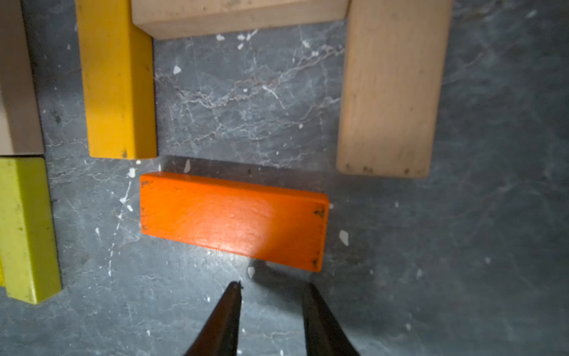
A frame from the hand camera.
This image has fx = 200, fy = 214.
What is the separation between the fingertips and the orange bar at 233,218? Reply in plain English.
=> From the fingertips, the distance to the orange bar at 233,218 comes to 0.040 metres.
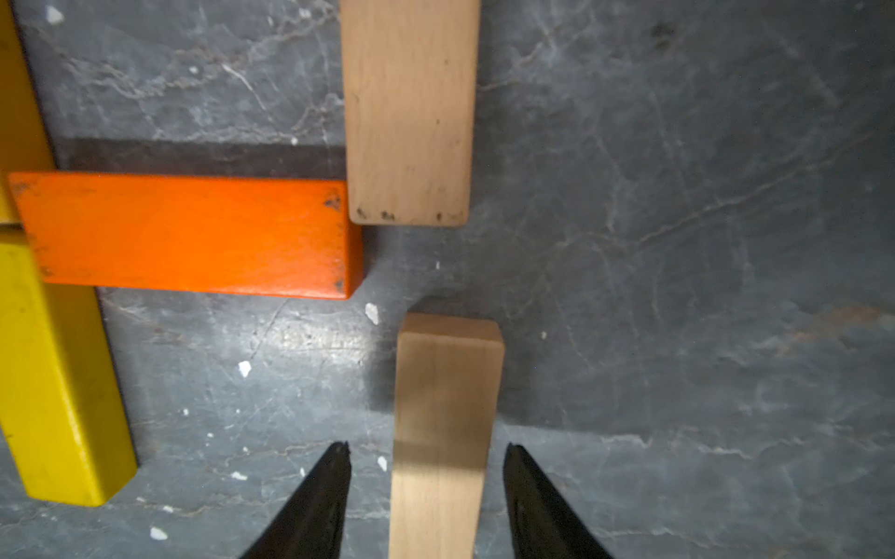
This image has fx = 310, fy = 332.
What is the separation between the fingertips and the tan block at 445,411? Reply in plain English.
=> From the fingertips, the distance to the tan block at 445,411 comes to 0.017 metres.
